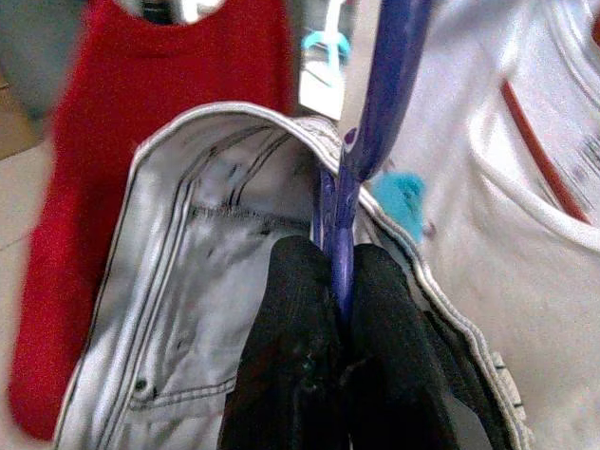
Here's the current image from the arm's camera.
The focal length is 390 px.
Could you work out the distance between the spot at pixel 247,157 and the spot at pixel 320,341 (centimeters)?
Roughly 10.3 centimeters.
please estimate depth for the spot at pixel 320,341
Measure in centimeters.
Roughly 6.3 centimeters.
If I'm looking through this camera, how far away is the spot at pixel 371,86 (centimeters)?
Roughly 6.0 centimeters.
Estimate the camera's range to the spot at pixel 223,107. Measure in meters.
Roughly 0.119 meters.
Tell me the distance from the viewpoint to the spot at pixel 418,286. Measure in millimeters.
Roughly 98 millimeters.
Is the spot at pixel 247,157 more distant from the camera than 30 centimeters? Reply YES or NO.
NO.
